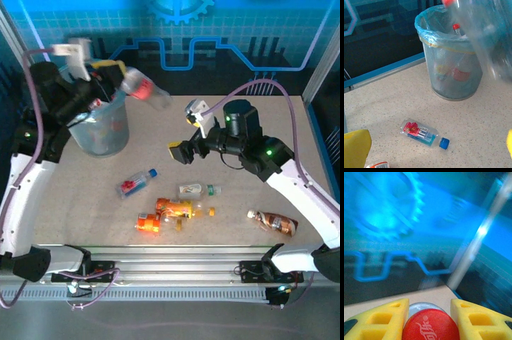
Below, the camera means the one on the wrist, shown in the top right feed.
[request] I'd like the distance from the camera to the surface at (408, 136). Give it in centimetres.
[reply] Its depth is about 45 centimetres.
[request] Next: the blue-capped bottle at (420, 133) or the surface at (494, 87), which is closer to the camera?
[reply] Should be the blue-capped bottle at (420, 133).
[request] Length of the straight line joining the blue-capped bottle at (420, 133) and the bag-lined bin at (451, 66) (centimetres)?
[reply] They're about 22 centimetres apart.
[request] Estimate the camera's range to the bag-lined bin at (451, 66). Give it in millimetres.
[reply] Close to 388 millimetres.
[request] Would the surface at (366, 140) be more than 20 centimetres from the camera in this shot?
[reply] no
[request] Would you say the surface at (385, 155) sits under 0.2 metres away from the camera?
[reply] no
